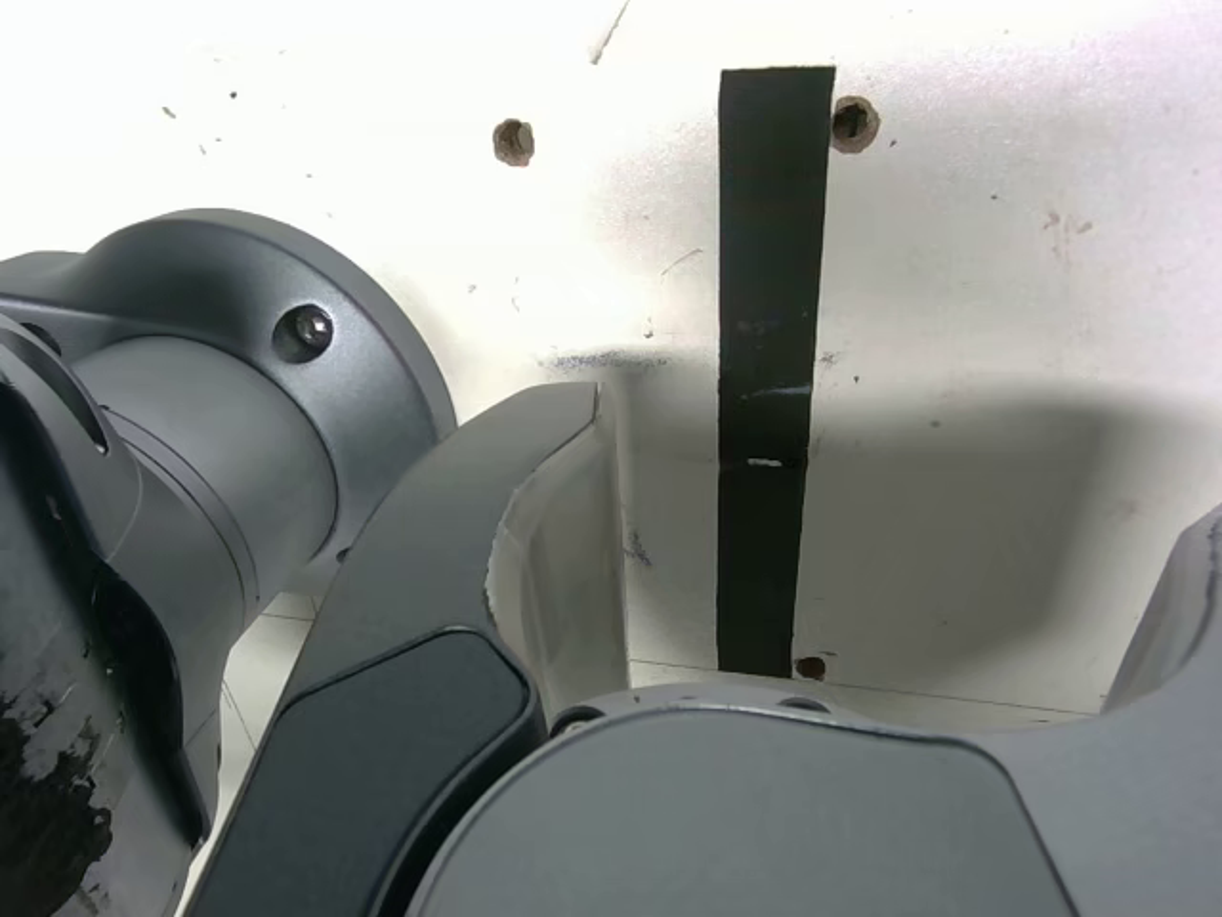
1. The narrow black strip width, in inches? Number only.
0.8
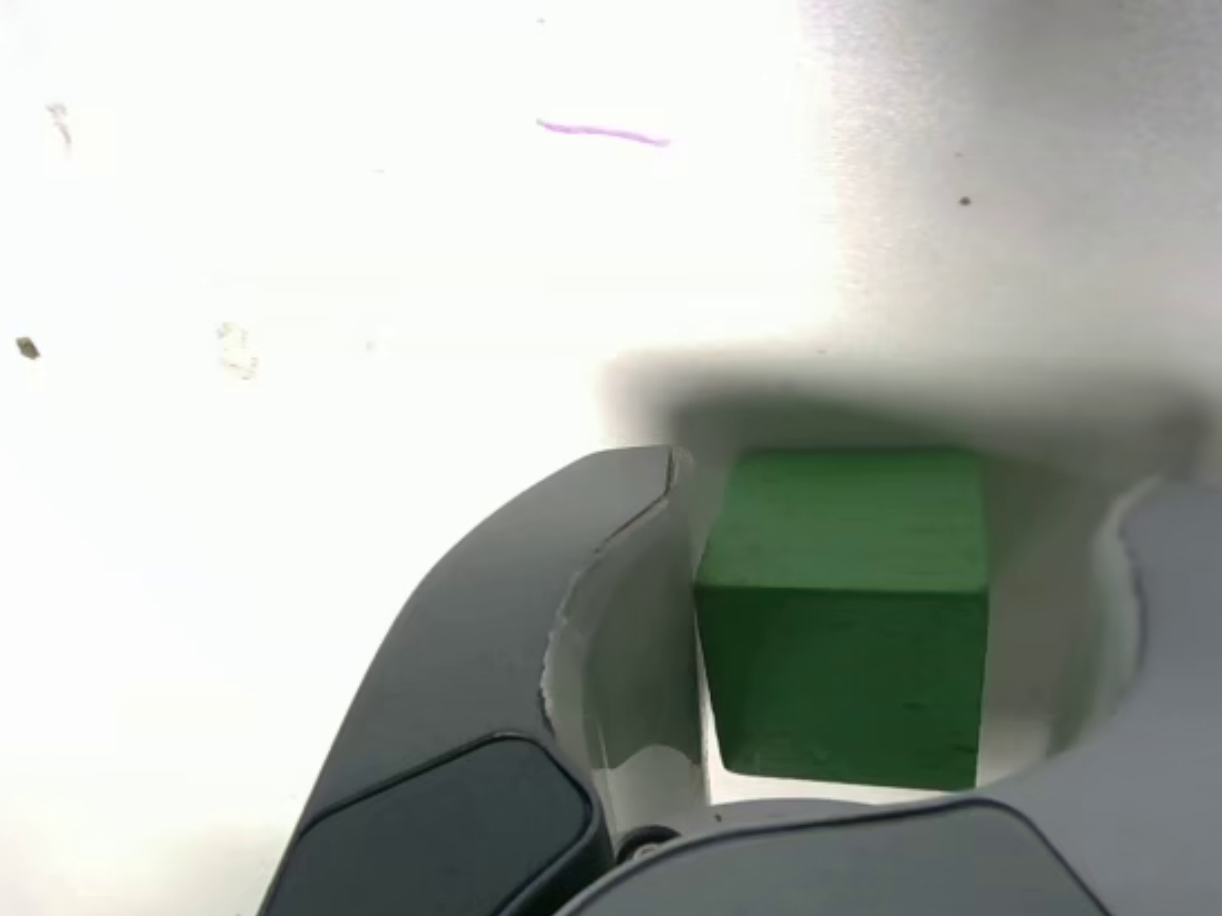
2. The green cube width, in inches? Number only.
1.5
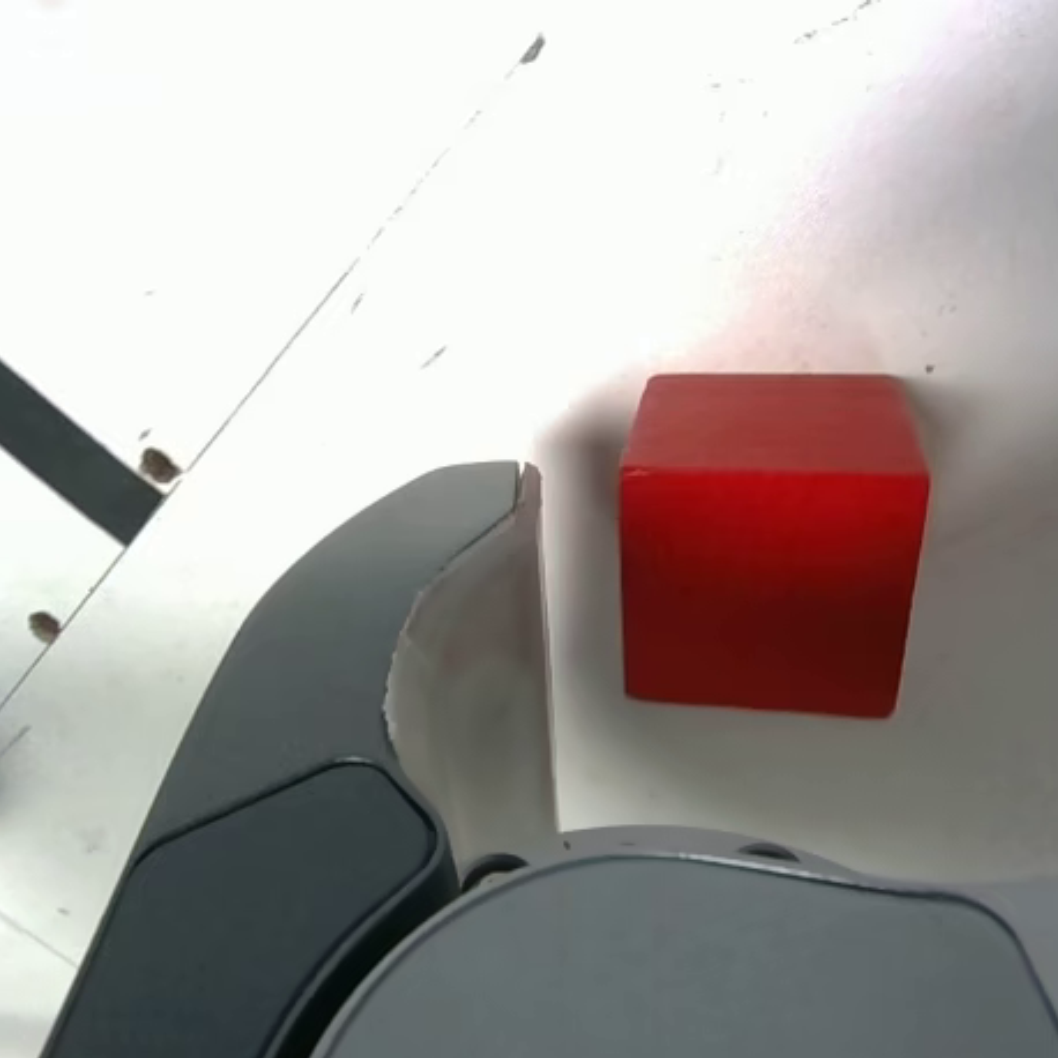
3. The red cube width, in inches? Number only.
1.5
